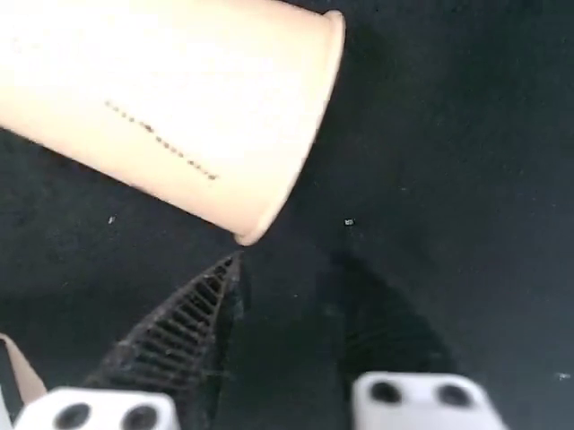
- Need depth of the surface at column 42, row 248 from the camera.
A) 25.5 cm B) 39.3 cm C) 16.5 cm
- C
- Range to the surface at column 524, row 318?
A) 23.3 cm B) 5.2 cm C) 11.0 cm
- A
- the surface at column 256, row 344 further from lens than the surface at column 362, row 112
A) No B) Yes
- B
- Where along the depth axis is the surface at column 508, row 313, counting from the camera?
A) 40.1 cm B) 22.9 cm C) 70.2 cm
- B
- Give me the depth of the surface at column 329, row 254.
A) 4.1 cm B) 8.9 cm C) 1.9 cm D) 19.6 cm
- D
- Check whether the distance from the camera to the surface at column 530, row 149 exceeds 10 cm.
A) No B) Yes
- B
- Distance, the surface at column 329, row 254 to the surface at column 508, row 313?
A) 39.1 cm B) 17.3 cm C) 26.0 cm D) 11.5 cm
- D
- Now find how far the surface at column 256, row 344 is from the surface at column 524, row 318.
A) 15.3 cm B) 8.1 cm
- A
